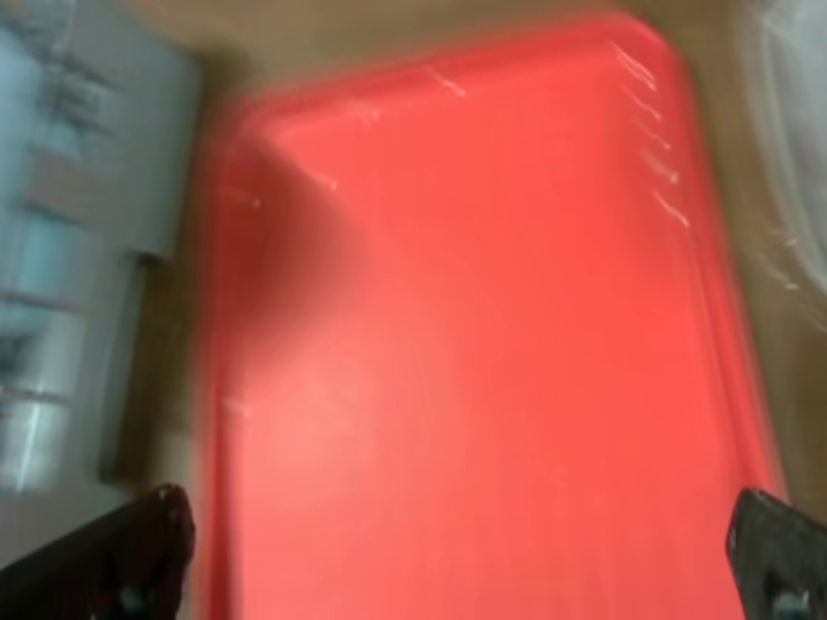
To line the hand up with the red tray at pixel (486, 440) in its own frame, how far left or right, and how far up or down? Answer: Shift 13 mm right and 120 mm down.
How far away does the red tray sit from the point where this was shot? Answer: The camera is 304 mm from the red tray.
